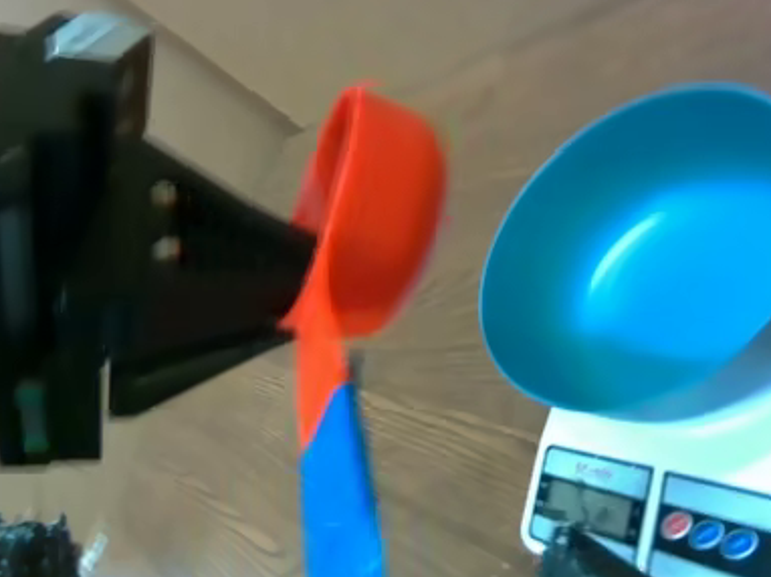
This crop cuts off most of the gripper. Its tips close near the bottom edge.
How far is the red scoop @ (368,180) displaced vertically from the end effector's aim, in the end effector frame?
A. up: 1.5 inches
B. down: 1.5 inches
A
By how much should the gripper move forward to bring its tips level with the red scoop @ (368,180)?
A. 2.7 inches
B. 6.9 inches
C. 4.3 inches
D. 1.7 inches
A
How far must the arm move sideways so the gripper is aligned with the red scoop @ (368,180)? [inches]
right: 0.5 inches
